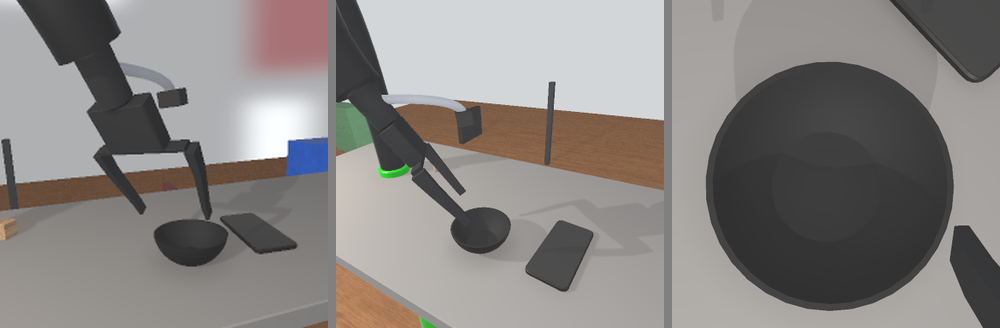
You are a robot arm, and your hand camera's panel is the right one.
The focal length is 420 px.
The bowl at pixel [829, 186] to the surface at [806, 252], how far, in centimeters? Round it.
Looks like 4 cm.
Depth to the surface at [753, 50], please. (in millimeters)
Maybe 234 mm.
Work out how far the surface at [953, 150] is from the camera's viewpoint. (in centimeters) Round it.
Estimated at 24 cm.
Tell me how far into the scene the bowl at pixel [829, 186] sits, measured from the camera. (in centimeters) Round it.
The bowl at pixel [829, 186] sits about 23 cm away.
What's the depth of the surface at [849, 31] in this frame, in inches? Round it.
Depth: 9 in.
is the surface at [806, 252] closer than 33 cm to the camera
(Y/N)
Y
